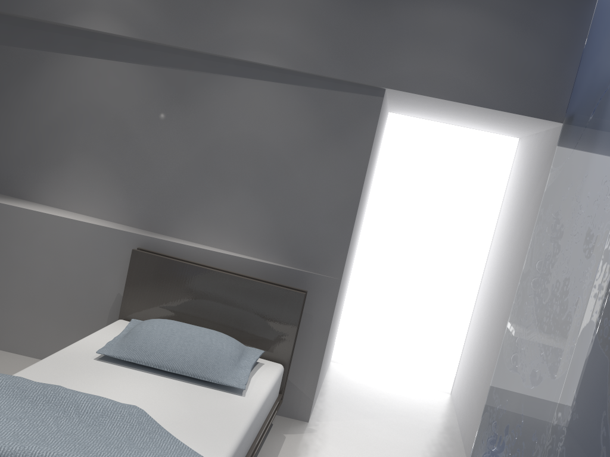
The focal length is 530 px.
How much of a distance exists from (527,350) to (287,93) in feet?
6.02

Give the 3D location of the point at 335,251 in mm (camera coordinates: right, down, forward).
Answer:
(177, 132, 3043)

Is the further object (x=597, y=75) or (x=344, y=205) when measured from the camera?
(x=344, y=205)

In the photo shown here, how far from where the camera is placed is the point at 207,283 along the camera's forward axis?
9.71 feet

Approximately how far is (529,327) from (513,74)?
131 cm

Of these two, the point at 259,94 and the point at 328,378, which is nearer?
the point at 259,94

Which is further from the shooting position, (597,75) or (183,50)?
(183,50)

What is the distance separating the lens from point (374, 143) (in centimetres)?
311

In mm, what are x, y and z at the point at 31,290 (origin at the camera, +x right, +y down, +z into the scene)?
(-1646, 371, 3176)

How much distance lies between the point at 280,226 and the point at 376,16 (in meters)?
1.27

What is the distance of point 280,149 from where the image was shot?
9.97 ft

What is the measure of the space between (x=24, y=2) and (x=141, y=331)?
2.10 m

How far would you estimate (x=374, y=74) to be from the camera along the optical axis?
288cm

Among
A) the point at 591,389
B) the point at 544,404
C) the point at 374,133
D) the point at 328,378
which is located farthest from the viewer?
the point at 328,378

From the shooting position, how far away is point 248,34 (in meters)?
2.95

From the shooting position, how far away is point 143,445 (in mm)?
1838

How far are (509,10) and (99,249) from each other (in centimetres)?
263

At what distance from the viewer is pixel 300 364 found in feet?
10.3

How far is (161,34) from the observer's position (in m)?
3.02

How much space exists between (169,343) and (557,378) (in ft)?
5.54

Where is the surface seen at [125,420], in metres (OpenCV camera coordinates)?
(-0.66, 0.70, 1.93)

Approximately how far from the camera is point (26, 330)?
321 cm

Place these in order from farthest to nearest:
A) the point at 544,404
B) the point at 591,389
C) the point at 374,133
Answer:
1. the point at 374,133
2. the point at 544,404
3. the point at 591,389
